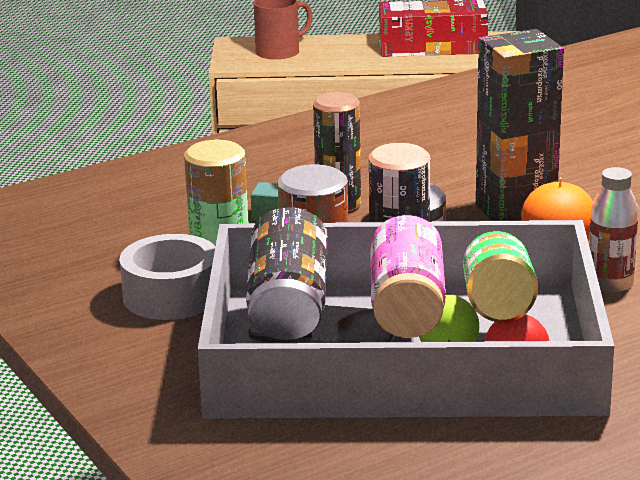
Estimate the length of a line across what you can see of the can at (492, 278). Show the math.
Physical size ~ 6.3 cm
Edges: (467, 287), (531, 266)
Size in the image = sqrt((531 - 467)**2 + (287 - 266)**2) = 67 px
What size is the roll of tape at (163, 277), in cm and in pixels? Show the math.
Physical size ~ 9.2 cm
Edges: (121, 277), (209, 277)
Size in the image = 209 - 121 = 88 px
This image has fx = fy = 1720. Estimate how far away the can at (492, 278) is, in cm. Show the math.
Distance from the camera = focal length * physical size / size in the image = 1720 * 6.3 / 67 = 161.7 cm
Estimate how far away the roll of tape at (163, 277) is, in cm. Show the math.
Distance from the camera = focal length * physical size / size in the image = 1720 * 9.2 / 88 = 179.8 cm
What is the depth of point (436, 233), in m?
1.70
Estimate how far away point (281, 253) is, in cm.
167.9
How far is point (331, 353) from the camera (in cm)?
157.1
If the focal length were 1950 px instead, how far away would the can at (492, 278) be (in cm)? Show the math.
Distance from the camera = focal length * physical size / size in the image = 1950 * 6.3 / 67 = 183.4 cm
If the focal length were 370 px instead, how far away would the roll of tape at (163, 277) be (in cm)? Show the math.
Distance from the camera = focal length * physical size / size in the image = 370 * 9.2 / 88 = 38.7 cm
